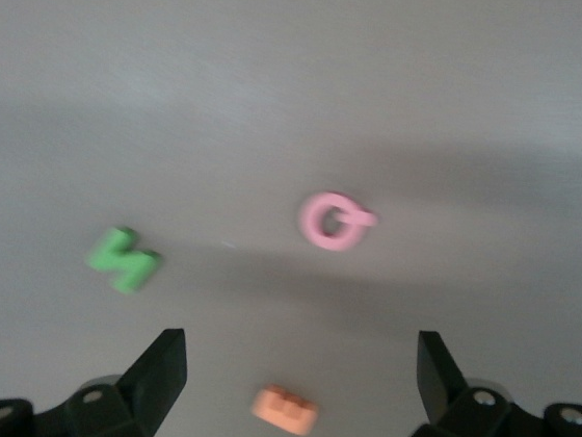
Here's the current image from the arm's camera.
I need to center on the orange letter at [285, 410]. Shift left or right?
Answer: Left
I need to center on the pink letter at [334, 221]. Shift left or right?
Answer: Right
Along the gripper's pointing direction, would the orange letter at [285, 410] lie beyond a 11 centimeters advance?
Answer: No
Estimate the vertical offset, in the gripper's frame, from the end-effector axis to the orange letter at [285, 410]. Give it in centimetres.
Answer: Down by 7.6 centimeters
What's the remaining forward stroke to the pink letter at [334, 221] in centimetres?
Answer: 7.5 centimeters
